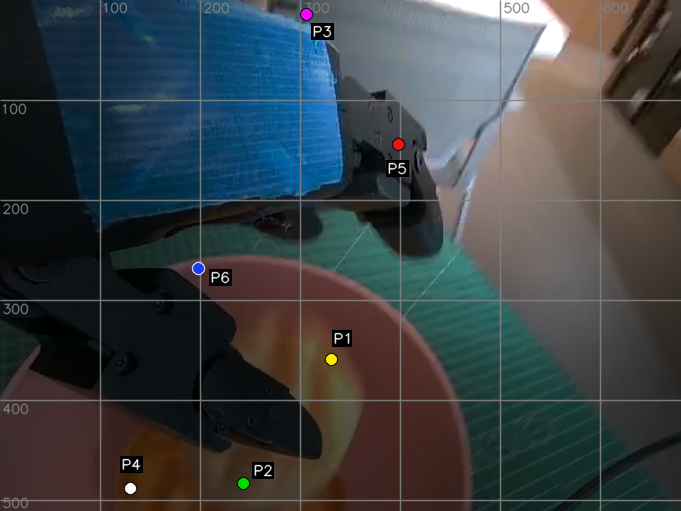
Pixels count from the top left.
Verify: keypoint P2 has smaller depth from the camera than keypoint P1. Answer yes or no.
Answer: yes
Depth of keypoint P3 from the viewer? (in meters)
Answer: 0.796m
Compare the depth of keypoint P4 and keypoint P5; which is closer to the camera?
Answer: keypoint P5
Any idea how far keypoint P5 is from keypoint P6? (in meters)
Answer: 0.152m
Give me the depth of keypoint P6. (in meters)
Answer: 0.241m
